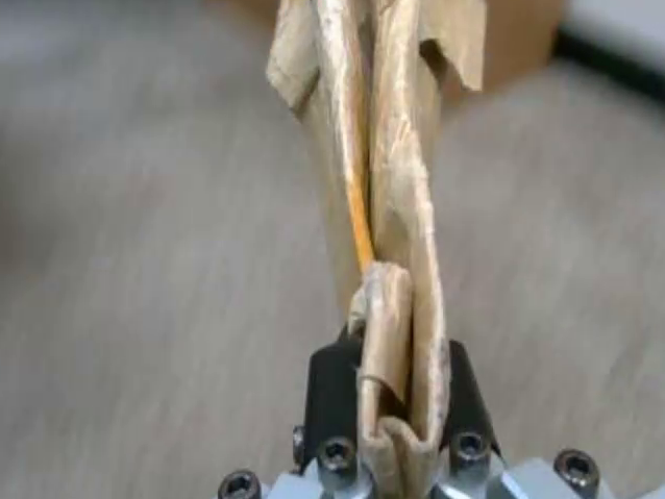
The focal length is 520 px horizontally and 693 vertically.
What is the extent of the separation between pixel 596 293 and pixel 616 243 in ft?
0.214

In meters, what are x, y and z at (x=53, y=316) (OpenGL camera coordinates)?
(-0.170, -0.031, -0.316)

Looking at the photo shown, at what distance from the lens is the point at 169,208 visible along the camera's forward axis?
0.397m

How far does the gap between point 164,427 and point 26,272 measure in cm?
14.3

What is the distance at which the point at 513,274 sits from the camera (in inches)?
14.92

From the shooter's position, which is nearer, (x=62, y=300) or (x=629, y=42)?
(x=62, y=300)

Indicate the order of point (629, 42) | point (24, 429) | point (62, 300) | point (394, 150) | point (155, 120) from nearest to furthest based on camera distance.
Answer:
point (394, 150) < point (24, 429) < point (62, 300) < point (155, 120) < point (629, 42)

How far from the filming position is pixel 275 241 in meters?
0.381

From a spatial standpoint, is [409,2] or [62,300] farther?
[62,300]

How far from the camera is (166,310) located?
12.85 inches

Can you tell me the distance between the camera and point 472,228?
0.413 meters

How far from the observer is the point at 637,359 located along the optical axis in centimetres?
33.0

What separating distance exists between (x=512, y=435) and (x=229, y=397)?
0.521 feet

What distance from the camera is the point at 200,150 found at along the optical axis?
1.497 ft

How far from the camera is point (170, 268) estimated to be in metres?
0.353

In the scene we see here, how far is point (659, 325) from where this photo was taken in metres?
0.354

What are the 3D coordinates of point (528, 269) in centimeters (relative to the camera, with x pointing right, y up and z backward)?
(14.8, -1.1, -38.4)

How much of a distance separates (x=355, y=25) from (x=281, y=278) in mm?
238

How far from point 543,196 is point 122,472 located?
372mm

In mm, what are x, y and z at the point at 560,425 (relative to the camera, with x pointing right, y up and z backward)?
(131, -76, -291)

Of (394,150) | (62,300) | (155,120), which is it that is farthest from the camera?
(155,120)

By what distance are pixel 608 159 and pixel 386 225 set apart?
18.92 inches

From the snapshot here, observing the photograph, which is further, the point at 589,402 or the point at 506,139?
the point at 506,139
